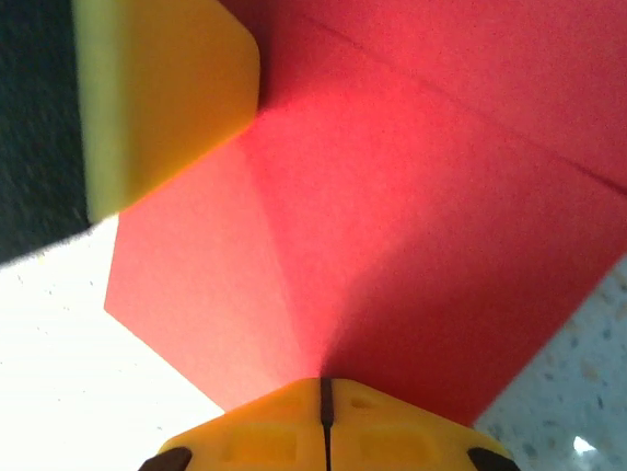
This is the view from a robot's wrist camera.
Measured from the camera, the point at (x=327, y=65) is 0.074 m away.
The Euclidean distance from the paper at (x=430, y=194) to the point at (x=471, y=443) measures 0.039 m.
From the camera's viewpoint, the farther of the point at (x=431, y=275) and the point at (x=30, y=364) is the point at (x=30, y=364).
